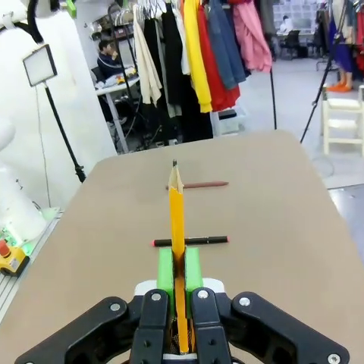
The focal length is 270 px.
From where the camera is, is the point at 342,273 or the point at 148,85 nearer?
the point at 342,273

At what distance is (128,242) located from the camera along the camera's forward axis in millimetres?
500

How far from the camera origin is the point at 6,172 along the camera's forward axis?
0.706 metres

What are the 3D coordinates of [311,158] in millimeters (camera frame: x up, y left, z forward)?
(223, -1184, 2325)

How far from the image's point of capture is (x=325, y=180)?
2.010 metres

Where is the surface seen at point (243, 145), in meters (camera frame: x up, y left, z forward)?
(0.099, -0.167, 0.725)

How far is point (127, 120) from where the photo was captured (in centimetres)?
356.2

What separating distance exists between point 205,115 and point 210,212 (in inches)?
57.82

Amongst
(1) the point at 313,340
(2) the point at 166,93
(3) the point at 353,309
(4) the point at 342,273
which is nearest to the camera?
(1) the point at 313,340

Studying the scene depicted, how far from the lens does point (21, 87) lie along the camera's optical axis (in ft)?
4.619

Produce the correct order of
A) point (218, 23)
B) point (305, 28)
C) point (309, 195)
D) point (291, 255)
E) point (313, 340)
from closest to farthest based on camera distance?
point (313, 340)
point (291, 255)
point (309, 195)
point (218, 23)
point (305, 28)

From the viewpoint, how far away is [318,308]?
0.990 feet

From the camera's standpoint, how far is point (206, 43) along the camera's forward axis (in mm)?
1553

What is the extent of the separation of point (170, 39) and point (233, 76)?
0.478 m

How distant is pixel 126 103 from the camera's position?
11.764 ft

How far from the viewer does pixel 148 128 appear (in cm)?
324.1

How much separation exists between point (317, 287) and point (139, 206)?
39.7 cm

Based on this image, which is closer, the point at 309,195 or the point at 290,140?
the point at 309,195

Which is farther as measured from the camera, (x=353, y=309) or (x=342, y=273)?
(x=342, y=273)

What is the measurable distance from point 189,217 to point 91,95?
1.624m

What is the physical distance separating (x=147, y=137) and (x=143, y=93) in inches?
55.63

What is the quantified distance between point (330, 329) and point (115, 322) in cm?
30.5

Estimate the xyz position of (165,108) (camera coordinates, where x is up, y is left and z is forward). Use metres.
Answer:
(0.512, 0.112, 1.876)
